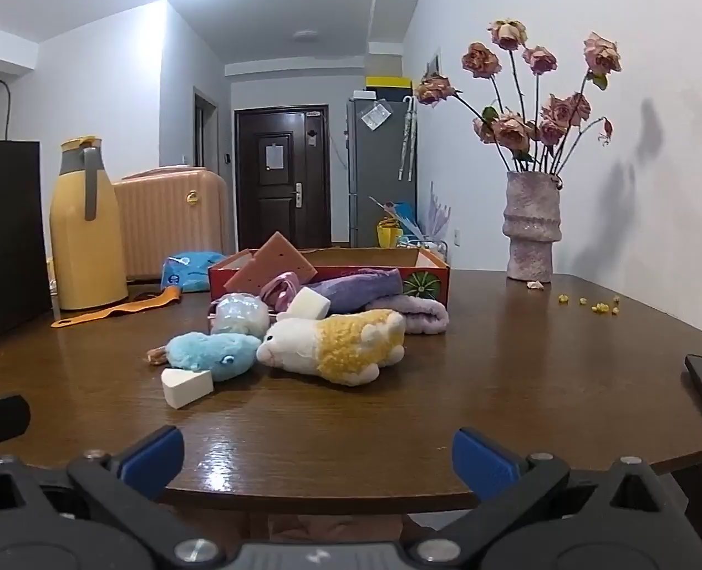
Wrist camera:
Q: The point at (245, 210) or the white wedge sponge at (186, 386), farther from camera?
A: the point at (245, 210)
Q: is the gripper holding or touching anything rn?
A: No, the jaws are open and empty.
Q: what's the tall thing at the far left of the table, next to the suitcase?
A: It's a yellow jug with a grey handle.
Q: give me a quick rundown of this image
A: A dark wooden table in a home holds plush toys, white wedge-shaped blocks, an open red box, a yellow jug and a vase of flowers, with a gripper's jaws in the foreground.
